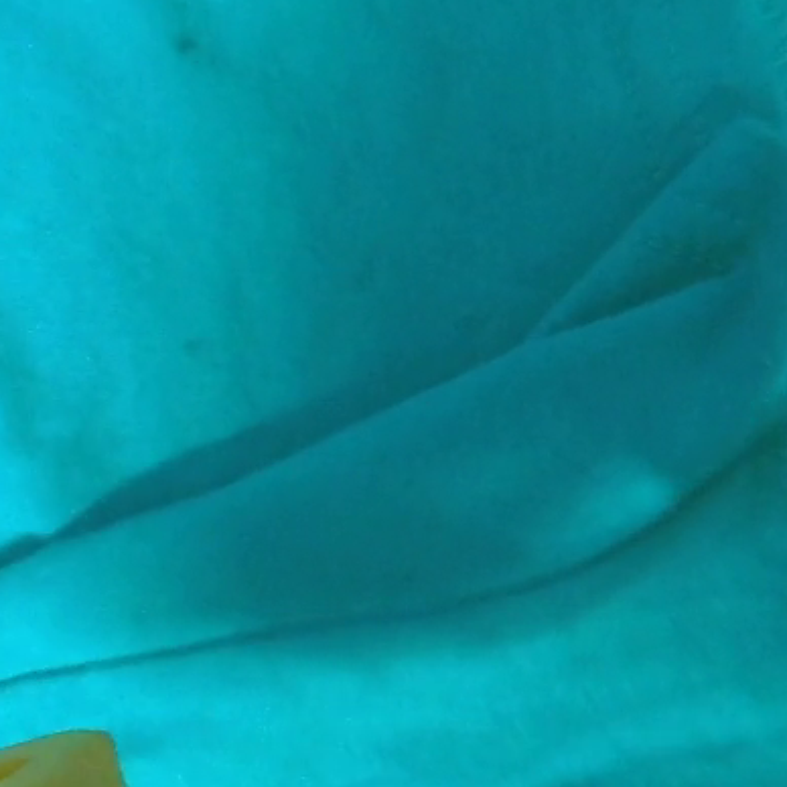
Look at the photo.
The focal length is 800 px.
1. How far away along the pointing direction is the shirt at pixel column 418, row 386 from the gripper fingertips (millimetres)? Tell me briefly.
Estimated 41 millimetres.
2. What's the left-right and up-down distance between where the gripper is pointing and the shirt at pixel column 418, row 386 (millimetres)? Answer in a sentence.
Shift it 8 millimetres left and 33 millimetres up.
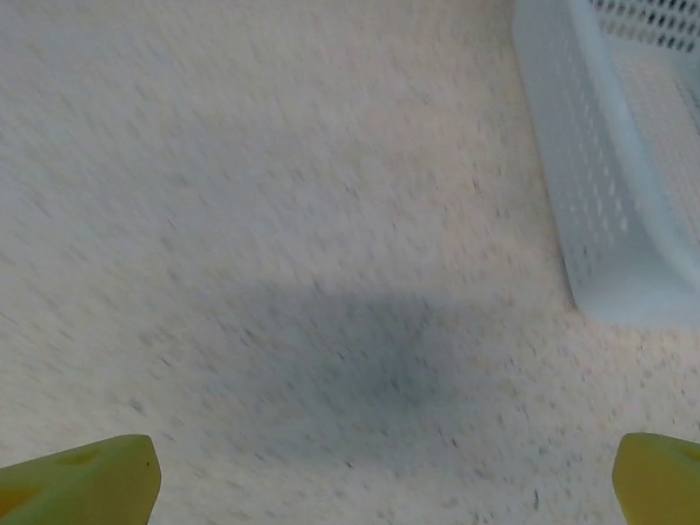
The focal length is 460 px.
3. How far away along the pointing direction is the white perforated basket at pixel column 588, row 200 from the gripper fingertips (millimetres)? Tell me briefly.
Estimated 171 millimetres.
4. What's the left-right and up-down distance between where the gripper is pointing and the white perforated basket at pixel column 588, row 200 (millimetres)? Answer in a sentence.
Shift it 110 millimetres right and 6 millimetres up.
